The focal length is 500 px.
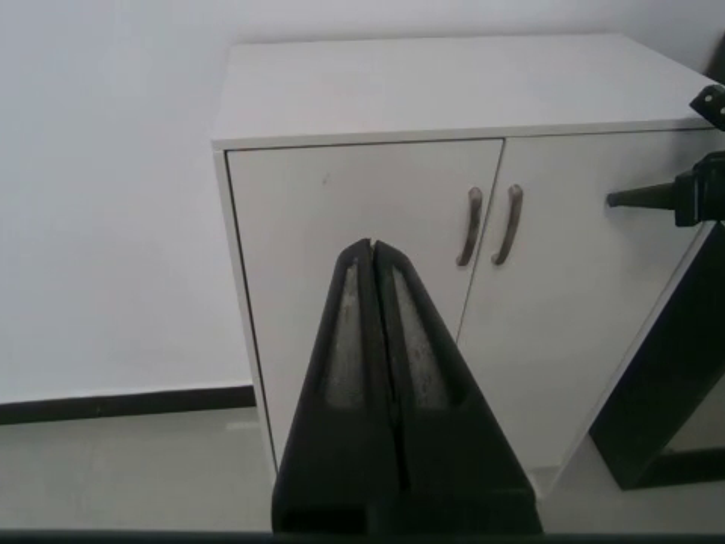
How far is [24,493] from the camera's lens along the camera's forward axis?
81.7cm

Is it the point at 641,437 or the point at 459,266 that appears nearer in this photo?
the point at 459,266

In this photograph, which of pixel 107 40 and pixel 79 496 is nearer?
pixel 107 40

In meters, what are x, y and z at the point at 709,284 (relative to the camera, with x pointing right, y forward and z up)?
(0.424, 0.637, -0.016)

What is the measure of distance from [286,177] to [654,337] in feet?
2.062

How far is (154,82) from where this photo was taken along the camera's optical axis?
0.560m

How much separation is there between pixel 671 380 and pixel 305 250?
0.577 metres

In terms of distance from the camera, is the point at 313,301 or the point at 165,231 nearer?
the point at 313,301

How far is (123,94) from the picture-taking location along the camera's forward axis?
1.847 feet

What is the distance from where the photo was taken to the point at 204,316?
0.802 meters

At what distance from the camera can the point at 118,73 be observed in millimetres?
549

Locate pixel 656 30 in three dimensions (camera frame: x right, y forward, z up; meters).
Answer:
(0.346, 0.614, 0.285)

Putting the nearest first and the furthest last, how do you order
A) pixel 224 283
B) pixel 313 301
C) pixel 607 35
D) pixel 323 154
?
pixel 323 154
pixel 313 301
pixel 607 35
pixel 224 283

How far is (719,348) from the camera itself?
24.54 inches

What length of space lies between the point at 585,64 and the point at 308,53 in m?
0.277

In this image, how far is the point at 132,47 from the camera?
0.535 metres

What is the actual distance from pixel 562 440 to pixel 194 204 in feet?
2.013

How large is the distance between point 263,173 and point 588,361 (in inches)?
17.66

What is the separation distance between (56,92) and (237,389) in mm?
578

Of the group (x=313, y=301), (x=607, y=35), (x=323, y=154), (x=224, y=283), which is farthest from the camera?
(x=224, y=283)

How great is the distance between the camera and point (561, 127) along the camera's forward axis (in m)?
0.399

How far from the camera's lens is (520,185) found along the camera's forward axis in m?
0.430

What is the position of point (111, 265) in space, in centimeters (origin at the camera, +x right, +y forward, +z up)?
(-36.9, 70.9, 1.0)
